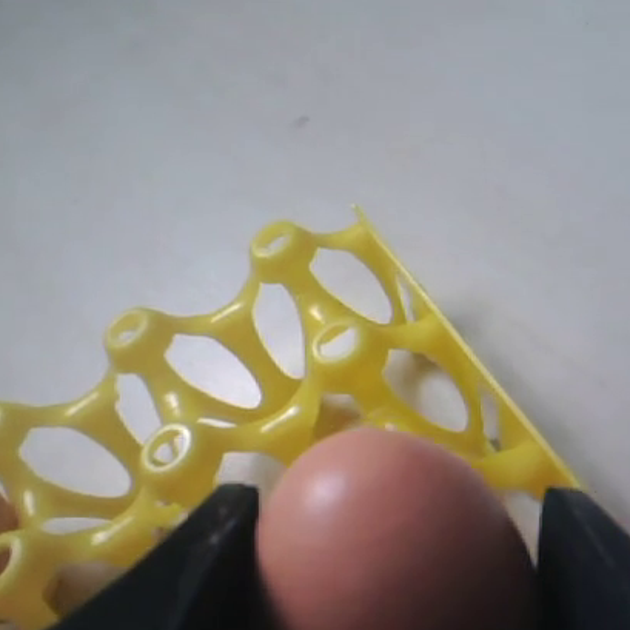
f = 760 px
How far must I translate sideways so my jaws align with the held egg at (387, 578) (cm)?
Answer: Left: 0.2 cm.
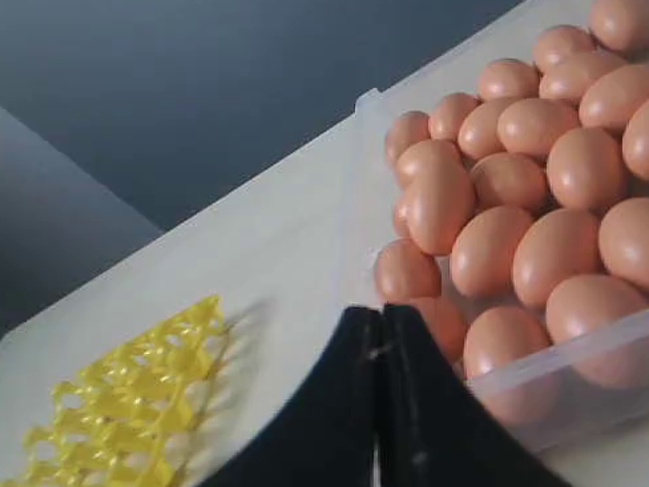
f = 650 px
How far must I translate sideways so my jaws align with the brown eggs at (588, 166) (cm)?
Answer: Right: 11.0 cm.
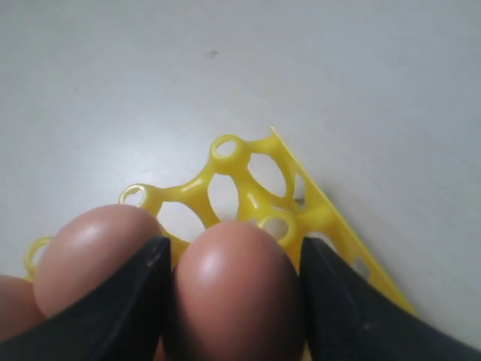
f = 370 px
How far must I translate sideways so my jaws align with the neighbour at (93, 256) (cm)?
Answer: Left: 5.1 cm.
